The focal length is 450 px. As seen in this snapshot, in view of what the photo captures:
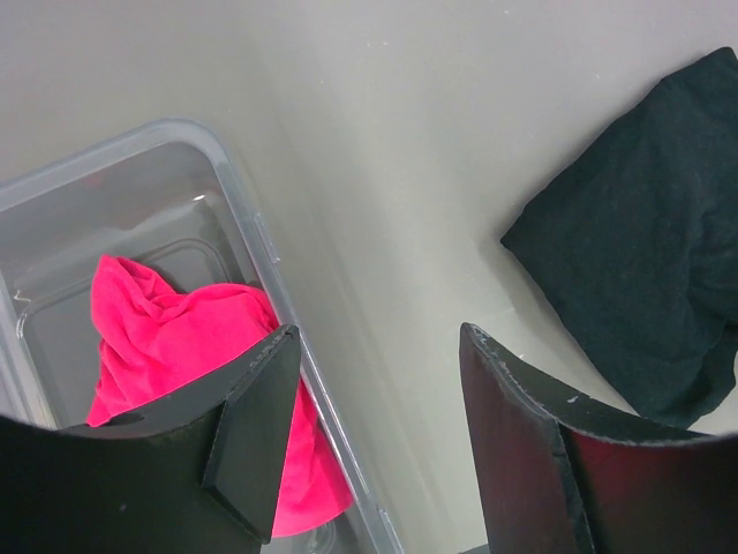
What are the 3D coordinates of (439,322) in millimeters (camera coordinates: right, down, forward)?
(56, 39, 392)

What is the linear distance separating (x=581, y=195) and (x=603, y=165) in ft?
0.10

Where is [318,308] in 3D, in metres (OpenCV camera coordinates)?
(-0.049, 0.027, 0.392)

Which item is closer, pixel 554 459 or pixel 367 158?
pixel 554 459

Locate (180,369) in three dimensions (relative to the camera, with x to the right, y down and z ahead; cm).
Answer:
(-14.3, 6.8, 32.9)

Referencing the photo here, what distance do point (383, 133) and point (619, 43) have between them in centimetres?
22.5

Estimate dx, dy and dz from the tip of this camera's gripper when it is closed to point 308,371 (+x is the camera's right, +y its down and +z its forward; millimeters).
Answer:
(-47, 45, 161)

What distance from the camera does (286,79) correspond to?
39.6 cm

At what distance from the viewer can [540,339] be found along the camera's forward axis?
15.43 inches

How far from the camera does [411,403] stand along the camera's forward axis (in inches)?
15.40

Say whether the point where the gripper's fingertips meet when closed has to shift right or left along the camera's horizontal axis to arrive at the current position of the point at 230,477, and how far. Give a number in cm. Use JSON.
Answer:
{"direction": "left", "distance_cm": 2.8}

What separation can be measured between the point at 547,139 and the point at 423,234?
138mm

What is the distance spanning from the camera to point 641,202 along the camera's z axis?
347mm

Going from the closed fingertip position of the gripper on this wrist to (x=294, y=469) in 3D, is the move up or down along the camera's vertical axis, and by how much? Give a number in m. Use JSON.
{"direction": "down", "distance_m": 0.119}

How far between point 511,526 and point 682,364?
0.35m

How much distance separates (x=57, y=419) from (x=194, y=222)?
211 millimetres

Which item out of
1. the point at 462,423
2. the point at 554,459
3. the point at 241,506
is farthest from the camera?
the point at 462,423

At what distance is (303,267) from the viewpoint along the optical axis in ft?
1.29

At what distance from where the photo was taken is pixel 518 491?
8.6 cm

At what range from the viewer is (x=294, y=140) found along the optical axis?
0.40 meters

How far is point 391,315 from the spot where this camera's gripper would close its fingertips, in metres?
0.24

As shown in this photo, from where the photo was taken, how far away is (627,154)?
14.19 inches

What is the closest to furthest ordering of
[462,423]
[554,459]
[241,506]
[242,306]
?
[554,459], [241,506], [242,306], [462,423]

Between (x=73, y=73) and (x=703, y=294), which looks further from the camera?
(x=73, y=73)

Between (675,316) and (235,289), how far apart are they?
1.116ft

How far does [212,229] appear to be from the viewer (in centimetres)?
39.1
